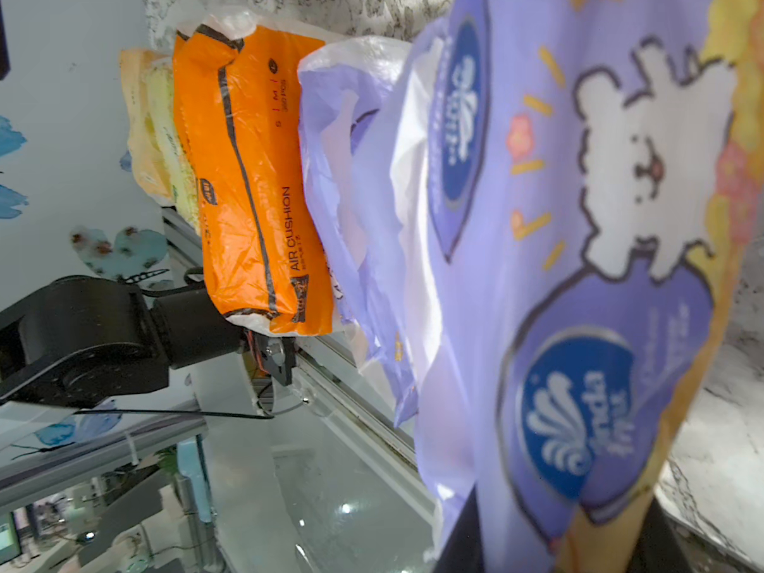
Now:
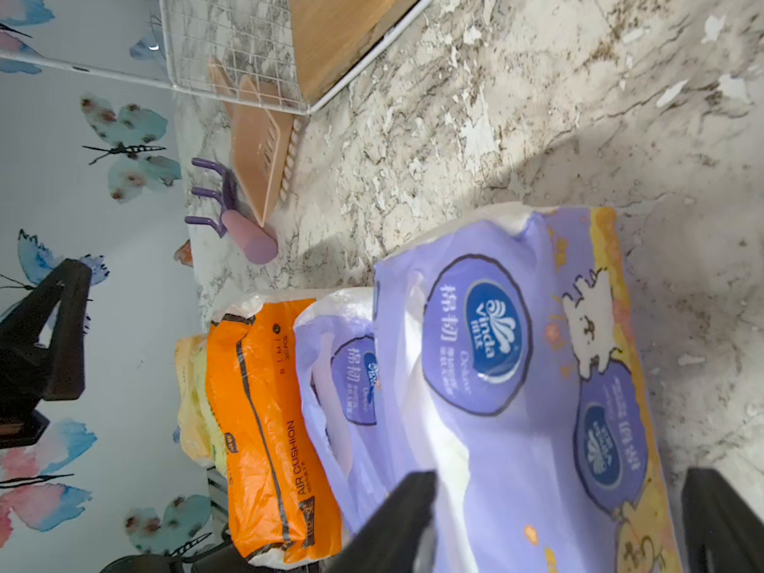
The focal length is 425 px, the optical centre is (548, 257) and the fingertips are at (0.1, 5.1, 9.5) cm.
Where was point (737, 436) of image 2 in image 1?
out of view
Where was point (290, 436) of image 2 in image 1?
[285, 204]
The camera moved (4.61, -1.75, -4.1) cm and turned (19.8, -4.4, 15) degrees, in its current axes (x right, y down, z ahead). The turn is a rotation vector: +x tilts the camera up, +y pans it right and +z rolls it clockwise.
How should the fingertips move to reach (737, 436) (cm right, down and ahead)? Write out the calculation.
Match in image 1: out of view, so can't triangulate
Estimated depth ≈ 14.0 cm
Right of the camera ≈ 6.2 cm
Down from the camera ≈ 5.5 cm
From the fingertips = (right, down, depth) - fingertips = (6.2, 5.5, 14.0) - (0.1, 5.1, 9.5) = (6.1, 0.4, 4.5) cm
Between the fingers? no
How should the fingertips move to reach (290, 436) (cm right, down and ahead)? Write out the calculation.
Match in image 1: (285, 204)
Lens distortion: small
With the camera's turn undone = (285, 204) rotated by (-19.8, 4.4, -15) degrees = (332, 417)
Disparity in x = 332 - 290 = 42 px
Pixels from centre = 332 - 548 = -216 px
Depth = (focal length × move right - pixels from centre × move ahead) / disparity = (425 × 4.61 - (-216) × (-4.1)) / 42 = (1959.25 - 885.6) / 42 = 1073.65 / 42 = 25.6 cm
Right of the camera ≈ -15.6 cm
Down from the camera ≈ 10.0 cm
From the fingertips = (right, down, depth) - fingertips = (-15.6, 10.0, 25.6) - (0.1, 5.1, 9.5) = (-15.7, 4.9, 16.1) cm
Between the fingers? no
